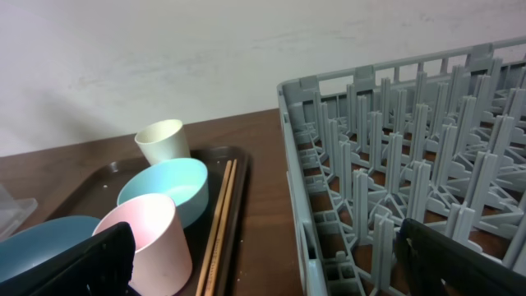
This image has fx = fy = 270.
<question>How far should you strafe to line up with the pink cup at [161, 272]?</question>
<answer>My estimate is 8.6 cm to the left.</answer>
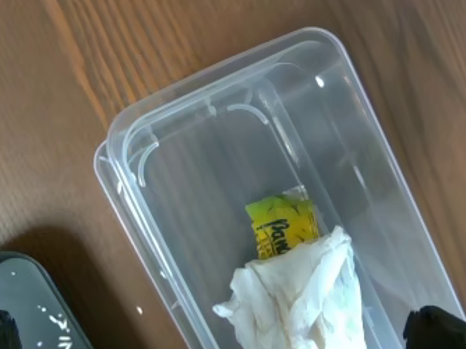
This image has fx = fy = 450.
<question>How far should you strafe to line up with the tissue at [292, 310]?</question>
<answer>My estimate is 5.6 cm to the right.</answer>
